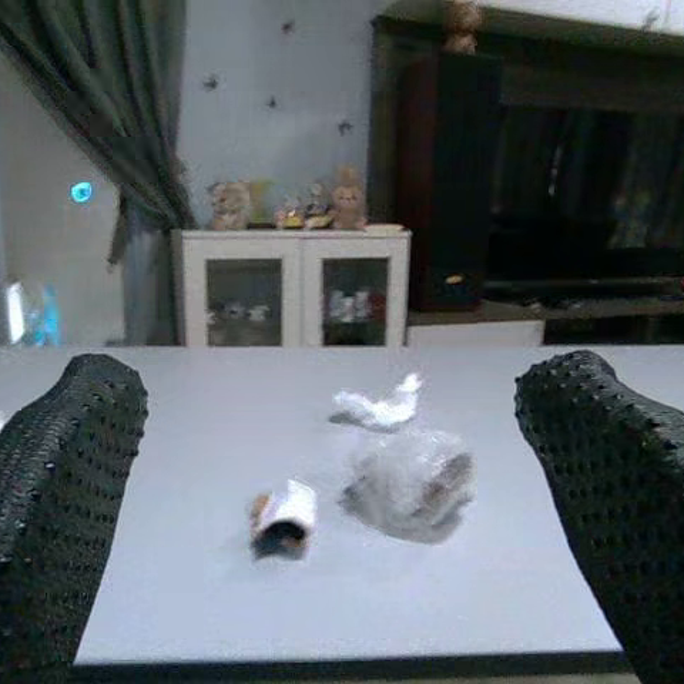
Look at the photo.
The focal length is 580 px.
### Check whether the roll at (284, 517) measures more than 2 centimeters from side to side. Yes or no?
yes

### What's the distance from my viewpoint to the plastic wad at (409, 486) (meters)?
0.39

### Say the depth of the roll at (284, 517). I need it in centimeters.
38

